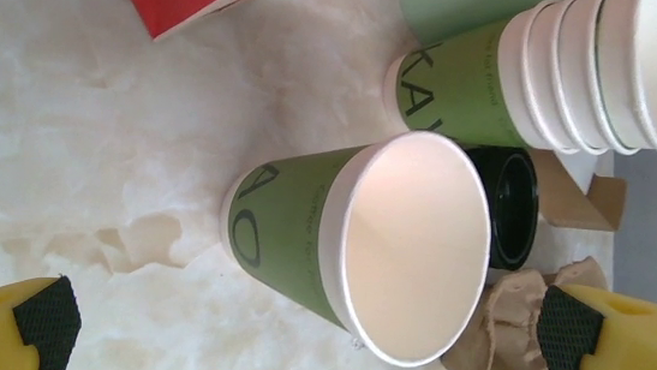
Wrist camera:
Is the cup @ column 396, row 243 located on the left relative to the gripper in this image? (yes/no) no
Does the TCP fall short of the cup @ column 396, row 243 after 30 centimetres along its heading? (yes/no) no
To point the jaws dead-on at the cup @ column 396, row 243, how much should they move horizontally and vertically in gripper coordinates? right 4.4 centimetres; down 7.9 centimetres
